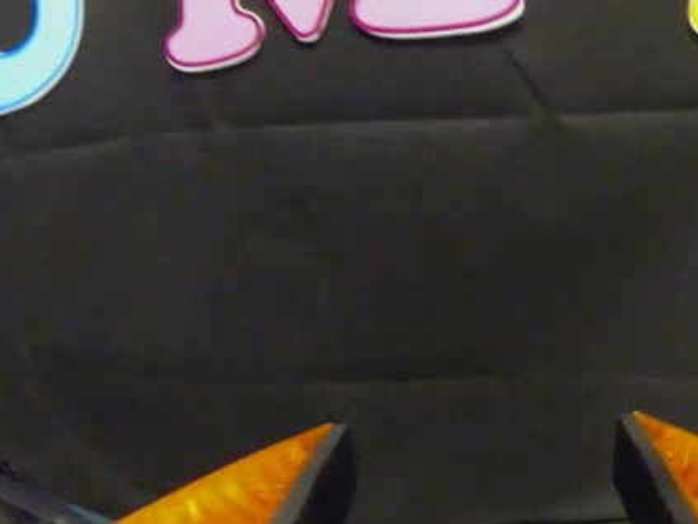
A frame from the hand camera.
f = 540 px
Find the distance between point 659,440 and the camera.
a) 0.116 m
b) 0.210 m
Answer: a) 0.116 m
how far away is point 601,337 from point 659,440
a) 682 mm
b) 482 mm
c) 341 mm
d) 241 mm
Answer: b) 482 mm
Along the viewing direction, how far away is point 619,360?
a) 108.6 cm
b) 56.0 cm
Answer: b) 56.0 cm
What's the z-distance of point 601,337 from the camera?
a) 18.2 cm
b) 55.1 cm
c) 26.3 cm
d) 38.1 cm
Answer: b) 55.1 cm
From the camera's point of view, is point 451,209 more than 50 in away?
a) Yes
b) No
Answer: b) No
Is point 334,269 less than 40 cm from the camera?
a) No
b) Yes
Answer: a) No
